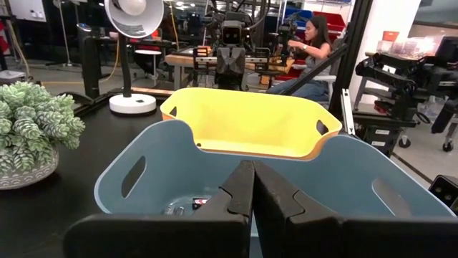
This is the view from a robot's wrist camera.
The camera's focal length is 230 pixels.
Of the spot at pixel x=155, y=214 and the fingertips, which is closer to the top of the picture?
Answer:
the fingertips
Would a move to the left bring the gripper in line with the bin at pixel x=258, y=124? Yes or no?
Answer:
no
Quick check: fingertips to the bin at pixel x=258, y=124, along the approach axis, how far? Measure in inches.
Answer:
15.7
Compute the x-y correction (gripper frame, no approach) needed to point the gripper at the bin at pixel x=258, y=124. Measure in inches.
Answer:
right by 2.0; down by 4.2
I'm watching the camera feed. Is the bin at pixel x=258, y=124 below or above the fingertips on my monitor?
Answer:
above
